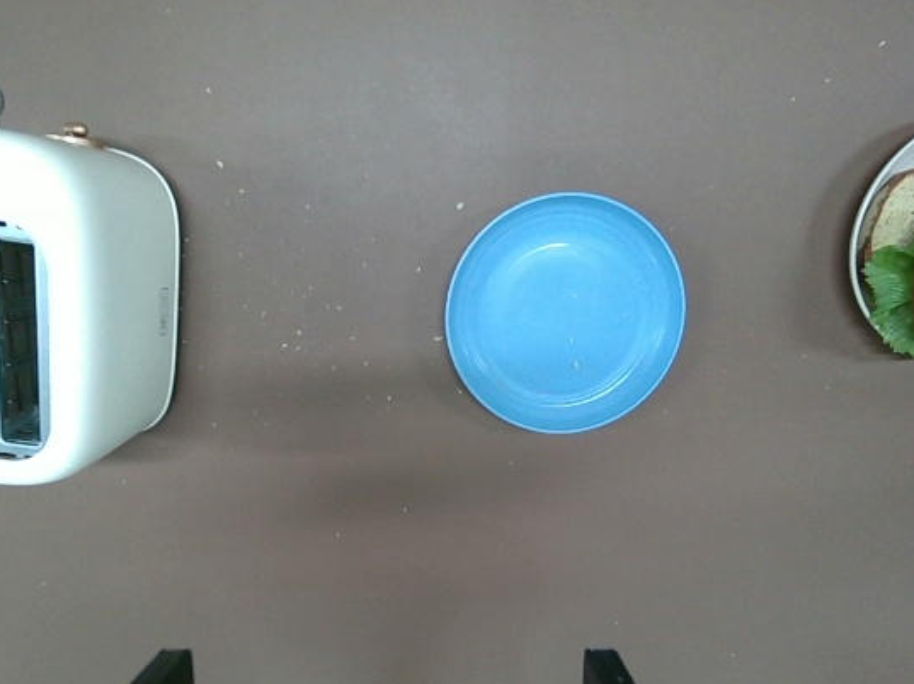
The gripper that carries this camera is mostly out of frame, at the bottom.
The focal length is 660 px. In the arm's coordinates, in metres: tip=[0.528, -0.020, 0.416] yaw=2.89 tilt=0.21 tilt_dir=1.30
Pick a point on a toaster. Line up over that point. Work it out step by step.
Toaster: at (31, 257)
Going straight down, the gripper lands at: (421, 339)
Offset right in the picture ≈ -0.250 m
Offset up in the picture ≈ 0.084 m
Picture right, in the arm's axes = (cos(yaw), sin(yaw)) = (cos(2.89), sin(2.89)) = (-0.969, 0.249)
Picture up, in the arm's axes = (-sin(yaw), cos(yaw)) = (-0.249, -0.969)
Move = offset right × picture right + offset up × picture up = -0.250 × (-0.969, 0.249) + 0.084 × (-0.249, -0.969) = (0.221, -0.144) m
New position = tip + move = (0.528, -0.020) + (0.221, -0.144) = (0.749, -0.164) m
Distance to move = √(0.221² + (-0.144)²) = 0.264 m
Lined up before the move (within 0.02 m)? 0.264 ≥ 0.02, so no
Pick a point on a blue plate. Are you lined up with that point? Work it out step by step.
Blue plate: at (565, 303)
Going straight down, the gripper lands at: (421, 339)
Offset right in the picture ≈ 0.123 m
Offset up in the picture ≈ 0.028 m
Picture right, in the arm's axes = (cos(yaw), sin(yaw)) = (cos(2.89), sin(2.89)) = (-0.969, 0.249)
Picture up, in the arm's axes = (-sin(yaw), cos(yaw)) = (-0.249, -0.969)
Move = offset right × picture right + offset up × picture up = 0.123 × (-0.969, 0.249) + 0.028 × (-0.249, -0.969) = (-0.126, 0.003) m
New position = tip + move = (0.528, -0.020) + (-0.126, 0.003) = (0.402, -0.017) m
Distance to move = √((-0.126)² + 0.003²) = 0.126 m
Lined up (within 0.02 m)? 0.126 ≥ 0.02, so no
